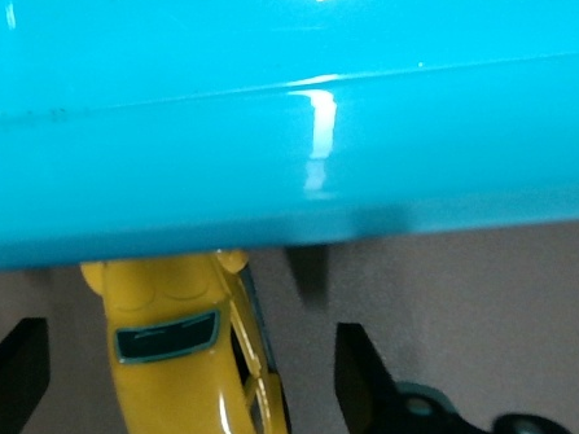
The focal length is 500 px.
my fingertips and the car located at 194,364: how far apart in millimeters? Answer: 30 millimetres.
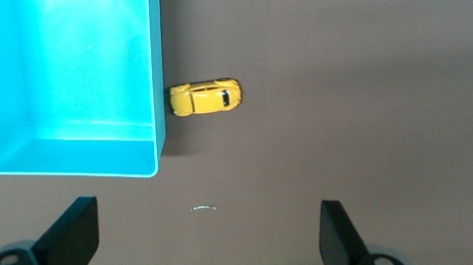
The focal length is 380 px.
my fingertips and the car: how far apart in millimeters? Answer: 395 millimetres.
